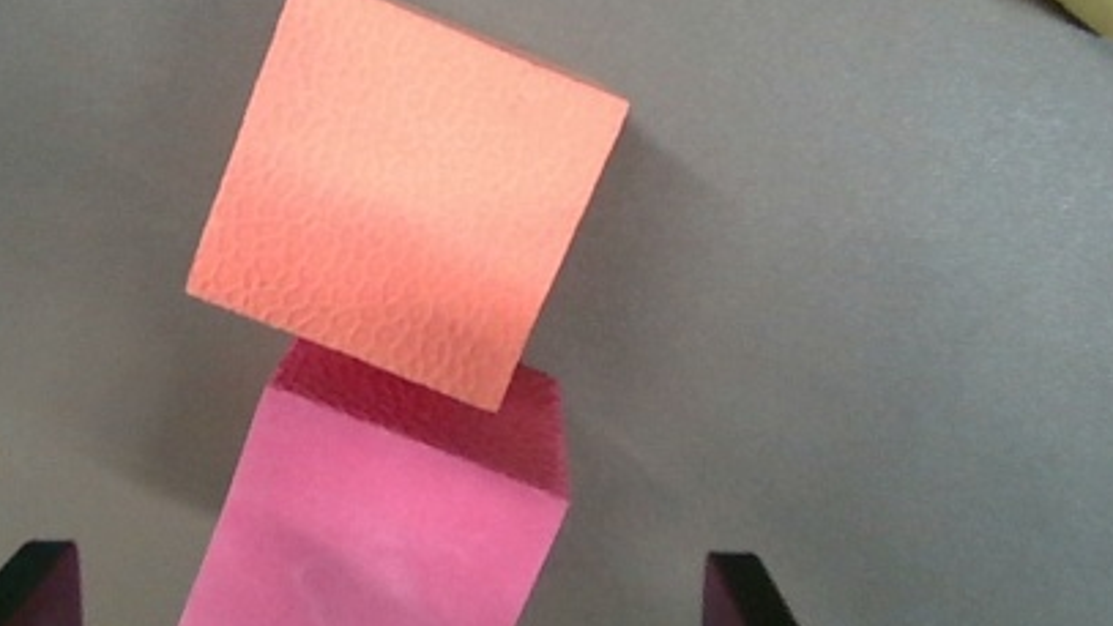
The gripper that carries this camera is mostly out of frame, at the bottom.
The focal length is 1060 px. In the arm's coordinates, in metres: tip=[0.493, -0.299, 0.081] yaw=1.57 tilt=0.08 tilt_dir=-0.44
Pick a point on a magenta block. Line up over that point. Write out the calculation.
Magenta block: pixel (392, 509)
Spot straight below the gripper: (409, 516)
Gap right in the image ≈ -0.003 m
Gap up in the image ≈ 0.002 m
Image right, in the arm's axes = (cos(yaw), sin(yaw)) = (cos(1.57), sin(1.57)) = (0.001, 1.000)
Image up, in the arm's axes = (-sin(yaw), cos(yaw)) = (-1.000, 0.001)
Move = gap right × image right + gap up × image up = -0.003 × (0.001, 1.000) + 0.002 × (-1.000, 0.001) = (-0.002, -0.003) m
Goal = tip + move = (0.493, -0.299) + (-0.002, -0.003) = (0.491, -0.302) m
Length of the move = √((-0.002)² + (-0.003)²) = 0.004 m
Lined up already (within 0.02 m)? 0.004 < 0.02, so yes
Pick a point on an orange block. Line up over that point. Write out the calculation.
Orange block: pixel (411, 173)
Spot straight below the gripper: (409, 516)
Gap right in the image ≈ 0.002 m
Gap up in the image ≈ 0.065 m
Image right, in the arm's axes = (cos(yaw), sin(yaw)) = (cos(1.57), sin(1.57)) = (0.001, 1.000)
Image up, in the arm's axes = (-sin(yaw), cos(yaw)) = (-1.000, 0.001)
Move = gap right × image right + gap up × image up = 0.002 × (0.001, 1.000) + 0.065 × (-1.000, 0.001) = (-0.065, 0.002) m
Goal = tip + move = (0.493, -0.299) + (-0.065, 0.002) = (0.428, -0.297) m
Length of the move = √((-0.065)² + 0.002²) = 0.065 m
Lined up already (within 0.02 m)? 0.065 ≥ 0.02, so no
